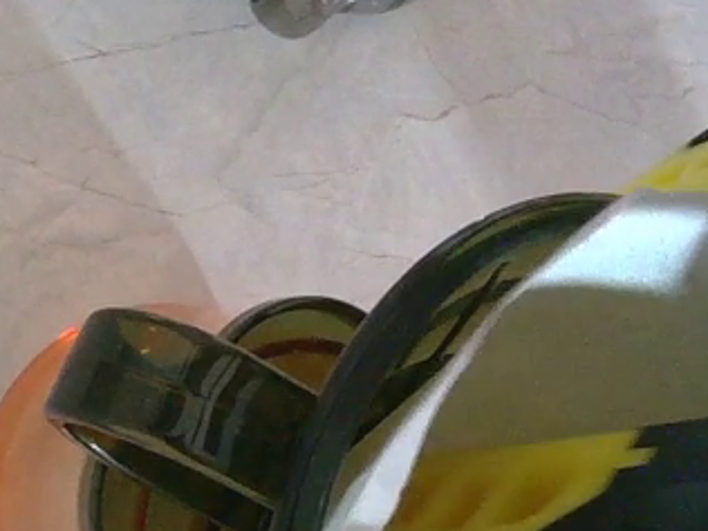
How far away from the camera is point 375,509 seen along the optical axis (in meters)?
0.087

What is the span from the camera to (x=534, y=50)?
35.5 cm

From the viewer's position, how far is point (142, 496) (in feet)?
0.481

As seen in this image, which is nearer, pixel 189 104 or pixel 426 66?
pixel 189 104

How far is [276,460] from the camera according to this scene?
0.090m

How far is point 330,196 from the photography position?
29.1 cm

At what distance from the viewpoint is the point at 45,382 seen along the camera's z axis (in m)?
0.225

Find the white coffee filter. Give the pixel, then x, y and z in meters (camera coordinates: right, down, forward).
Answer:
(612, 312), at (0.033, 0.006, 0.116)

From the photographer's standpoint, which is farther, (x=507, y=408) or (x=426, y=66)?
(x=426, y=66)

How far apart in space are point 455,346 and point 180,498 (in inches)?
1.88

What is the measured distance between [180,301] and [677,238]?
17.0 centimetres

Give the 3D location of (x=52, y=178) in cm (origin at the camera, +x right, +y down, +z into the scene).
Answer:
(-8.3, -2.4, 24.0)

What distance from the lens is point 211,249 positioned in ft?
0.865

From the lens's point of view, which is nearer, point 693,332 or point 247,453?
point 247,453

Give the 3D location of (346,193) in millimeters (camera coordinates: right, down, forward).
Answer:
(-3, -23, 295)

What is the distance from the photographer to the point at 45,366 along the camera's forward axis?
0.743ft

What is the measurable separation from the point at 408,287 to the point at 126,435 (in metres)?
0.035
